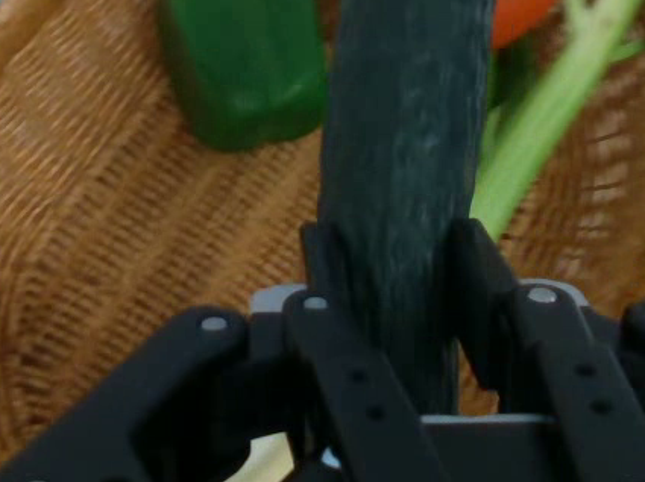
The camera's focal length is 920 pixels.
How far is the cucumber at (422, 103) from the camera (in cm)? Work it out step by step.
Physical size ≈ 3.1 cm
Edge pixels: (329, 92), (482, 110)
Size in pixels = sqrt((482 - 329)^2 + (110 - 92)^2) = 154 px
Depth = focal length * physical size / size in pixels = 920 * 3.1 / 154 = 18.5 cm
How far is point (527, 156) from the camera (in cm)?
35.5
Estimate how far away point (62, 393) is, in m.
0.363
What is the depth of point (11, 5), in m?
0.361
